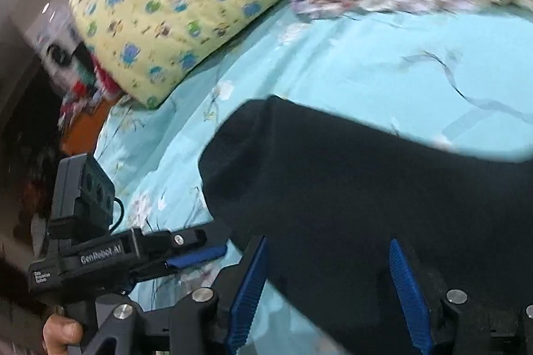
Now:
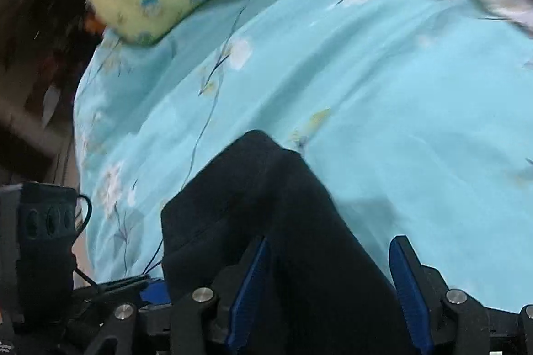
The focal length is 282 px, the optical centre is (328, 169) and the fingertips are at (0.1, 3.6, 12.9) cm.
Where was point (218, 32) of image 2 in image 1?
[207, 86]
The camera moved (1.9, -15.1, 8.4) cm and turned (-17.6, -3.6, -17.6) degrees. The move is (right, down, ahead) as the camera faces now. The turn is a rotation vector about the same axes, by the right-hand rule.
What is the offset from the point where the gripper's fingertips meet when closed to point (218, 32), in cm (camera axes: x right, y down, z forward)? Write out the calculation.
Match in image 1: (207, 86)
Lens distortion: large, but it mostly cancels out here
Corrected for the turn = (207, 86) rotated by (17.6, 3.6, 17.6) degrees = (258, -54)
Disparity in y = -54 - 32 = -86 px
Pixels from centre = -54 - 169 = -223 px
Depth = (focal length × move down - pixels from centre × move ahead) / disparity = (282 × (-15.1) - (-223) × 8.4) / (-86) = (-4258.2 - (-1873.2)) / (-86) = -2385 / (-86) = 27.7 cm
Right of the camera ≈ -12.6 cm
Down from the camera ≈ -15.6 cm
Offset = (right, down, depth) - fingertips = (-12.6, -15.6, 27.7) - (0.1, 3.6, 12.9) = (-12.7, -19.2, 14.8) cm
Between the fingers? no
